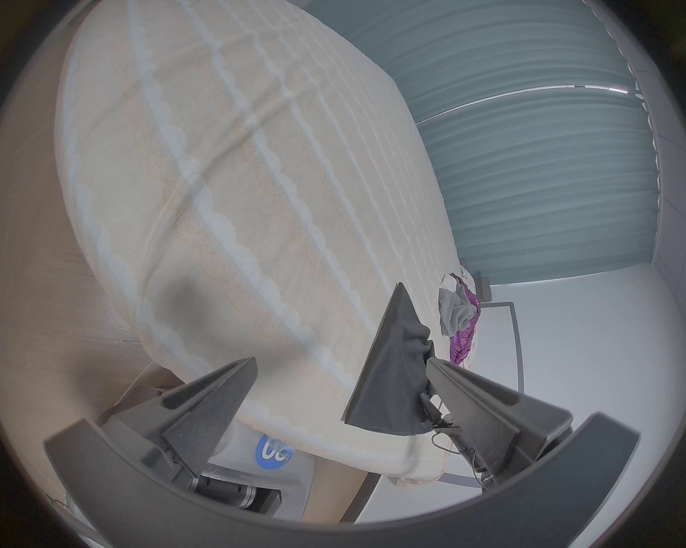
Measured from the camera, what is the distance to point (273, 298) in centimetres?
14.1

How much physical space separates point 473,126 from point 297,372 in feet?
5.731

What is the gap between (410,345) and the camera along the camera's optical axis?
294 millimetres

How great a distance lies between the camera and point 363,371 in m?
0.218

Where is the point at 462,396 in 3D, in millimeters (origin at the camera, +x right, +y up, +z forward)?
(50, -51, 60)

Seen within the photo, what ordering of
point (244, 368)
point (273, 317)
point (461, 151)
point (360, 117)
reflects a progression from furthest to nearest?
point (461, 151)
point (360, 117)
point (273, 317)
point (244, 368)

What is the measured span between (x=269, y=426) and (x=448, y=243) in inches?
43.45

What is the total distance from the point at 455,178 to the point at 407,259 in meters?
1.411

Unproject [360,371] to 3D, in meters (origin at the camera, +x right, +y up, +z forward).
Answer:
(0.023, -0.123, 0.217)

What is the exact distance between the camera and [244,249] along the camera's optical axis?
12.6 cm

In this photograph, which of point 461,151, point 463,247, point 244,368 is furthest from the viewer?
point 463,247

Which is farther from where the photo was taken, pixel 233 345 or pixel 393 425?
pixel 393 425

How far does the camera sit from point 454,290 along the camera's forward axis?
0.661 meters

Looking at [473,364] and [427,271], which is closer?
[427,271]

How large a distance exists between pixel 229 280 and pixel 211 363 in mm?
58

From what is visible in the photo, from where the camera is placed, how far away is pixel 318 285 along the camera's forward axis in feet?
0.591

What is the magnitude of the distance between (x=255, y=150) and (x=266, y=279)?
0.115 meters

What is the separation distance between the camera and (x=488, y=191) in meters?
1.188

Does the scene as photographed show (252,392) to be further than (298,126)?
No

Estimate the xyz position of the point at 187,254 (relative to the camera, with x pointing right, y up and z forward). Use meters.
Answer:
(-0.097, 0.012, 0.095)

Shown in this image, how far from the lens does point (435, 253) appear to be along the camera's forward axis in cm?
60.9

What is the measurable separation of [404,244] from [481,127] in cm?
146.7

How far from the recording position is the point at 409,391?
0.291m
